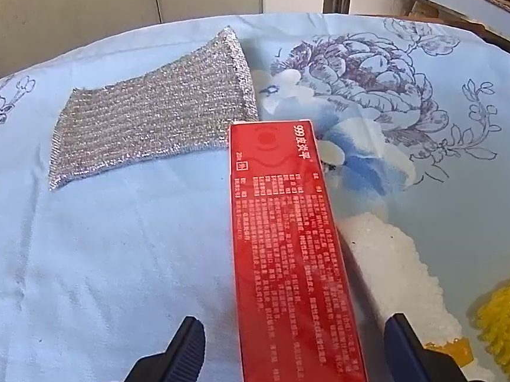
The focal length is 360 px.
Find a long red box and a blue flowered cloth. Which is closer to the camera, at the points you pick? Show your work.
Long red box: at (293, 278), depth ≈ 12.9 cm
Blue flowered cloth: at (63, 266), depth ≈ 15.1 cm
Depths: 12.9 < 15.1
Closer to the camera: long red box
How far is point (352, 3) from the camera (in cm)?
80.7
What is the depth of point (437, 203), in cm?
18.1
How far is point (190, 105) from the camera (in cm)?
19.6
